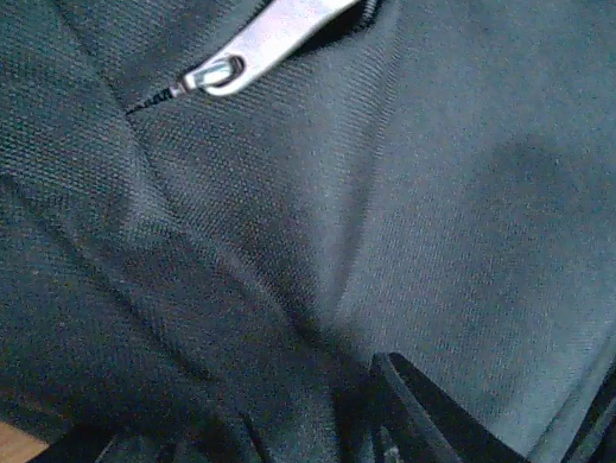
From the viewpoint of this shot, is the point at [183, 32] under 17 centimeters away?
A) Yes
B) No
A
